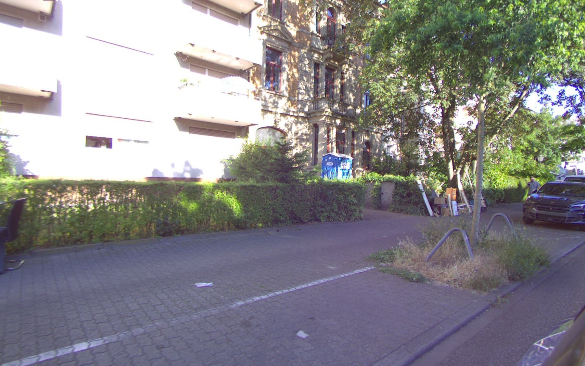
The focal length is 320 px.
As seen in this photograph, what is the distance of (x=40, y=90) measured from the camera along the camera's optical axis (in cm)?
1010

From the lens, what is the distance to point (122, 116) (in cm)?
1262

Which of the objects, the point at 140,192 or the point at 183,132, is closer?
the point at 140,192

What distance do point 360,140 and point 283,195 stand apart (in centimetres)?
1289

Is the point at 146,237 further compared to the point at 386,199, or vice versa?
the point at 386,199

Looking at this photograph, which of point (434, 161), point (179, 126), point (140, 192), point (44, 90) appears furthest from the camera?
point (434, 161)

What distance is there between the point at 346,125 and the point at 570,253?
13.7 meters

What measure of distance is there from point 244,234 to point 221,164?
867cm

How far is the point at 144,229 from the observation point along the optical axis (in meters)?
6.53

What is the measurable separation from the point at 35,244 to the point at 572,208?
1443 centimetres

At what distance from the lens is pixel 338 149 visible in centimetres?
1952

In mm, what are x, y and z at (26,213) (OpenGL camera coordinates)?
(-4166, -452, -4961)

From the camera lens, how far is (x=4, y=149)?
854cm

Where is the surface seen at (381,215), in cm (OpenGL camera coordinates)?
(322, -112, -1173)

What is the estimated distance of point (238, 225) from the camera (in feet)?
25.7

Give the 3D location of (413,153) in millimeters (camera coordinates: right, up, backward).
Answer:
(8176, 1945, -21982)

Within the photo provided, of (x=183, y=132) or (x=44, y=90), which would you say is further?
(x=183, y=132)

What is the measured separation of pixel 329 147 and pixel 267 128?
153 inches

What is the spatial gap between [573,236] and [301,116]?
12912mm

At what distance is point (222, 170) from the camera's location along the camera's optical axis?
51.1ft

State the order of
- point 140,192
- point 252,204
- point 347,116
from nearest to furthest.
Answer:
point 140,192 → point 252,204 → point 347,116

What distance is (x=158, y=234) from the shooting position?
6.48m

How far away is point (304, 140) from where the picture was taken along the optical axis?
1866 cm
